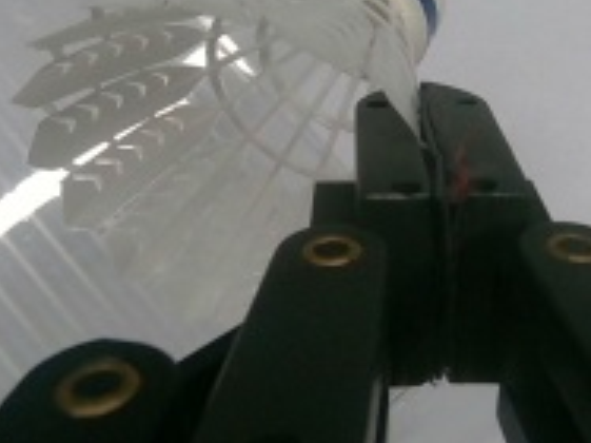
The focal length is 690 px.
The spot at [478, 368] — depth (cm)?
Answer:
8.7 centimetres
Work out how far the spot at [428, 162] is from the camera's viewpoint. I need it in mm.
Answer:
101 millimetres
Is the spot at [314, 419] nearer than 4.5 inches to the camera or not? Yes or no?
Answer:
yes
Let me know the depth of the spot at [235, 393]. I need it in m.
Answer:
0.061 metres
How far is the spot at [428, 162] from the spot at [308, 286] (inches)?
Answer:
1.4 inches
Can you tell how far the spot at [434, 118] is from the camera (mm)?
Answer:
115 millimetres
